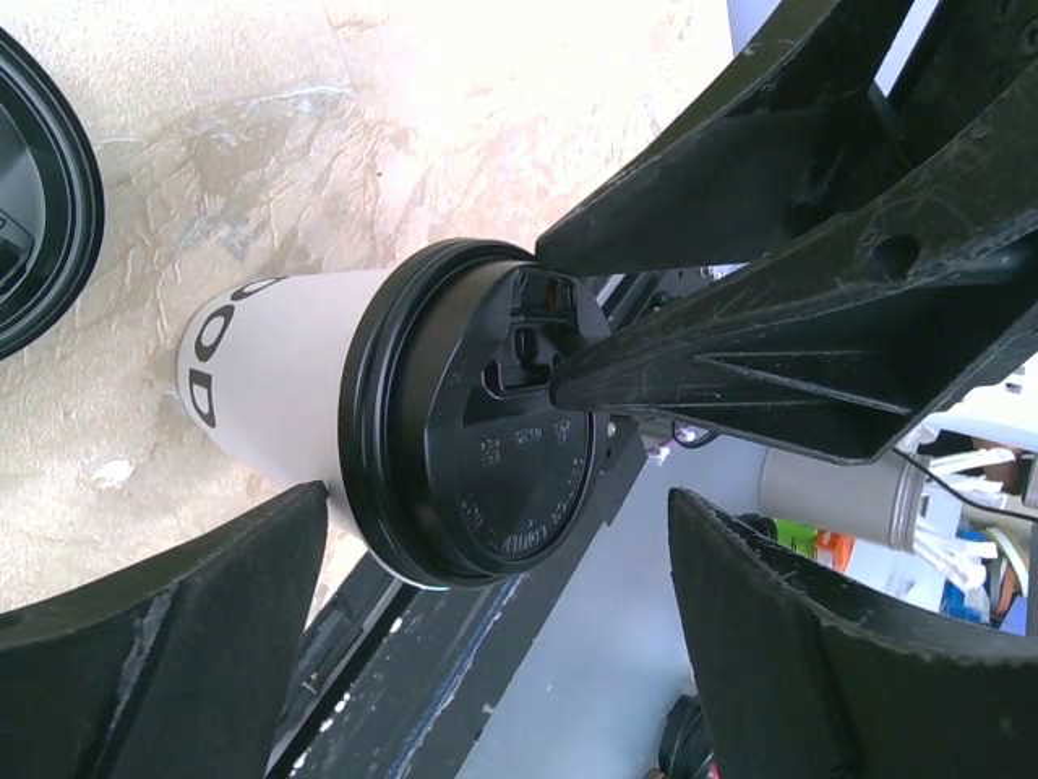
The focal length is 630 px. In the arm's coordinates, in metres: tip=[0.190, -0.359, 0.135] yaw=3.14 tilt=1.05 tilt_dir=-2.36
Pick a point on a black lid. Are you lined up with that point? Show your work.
Black lid: at (471, 474)
Where the gripper would land if lowered vertically: (492, 498)
Error right in the image ~ -0.007 m
Error up in the image ~ 0.007 m
Image right, in the arm's axes = (cos(yaw), sin(yaw)) = (cos(3.14), sin(3.14)) = (-1.000, 0.002)
Image up, in the arm's axes = (-sin(yaw), cos(yaw)) = (-0.002, -1.000)
Move = error right * image right + error up * image up = -0.007 * (-1.000, 0.002) + 0.007 * (-0.002, -1.000) = (0.007, -0.007) m
New position = tip + move = (0.190, -0.359) + (0.007, -0.007) = (0.197, -0.366) m
Length of the move = sqrt(0.007**2 + (-0.007)**2) = 0.010 m
Lined up (within 0.02 m)? 0.010 < 0.02, so yes
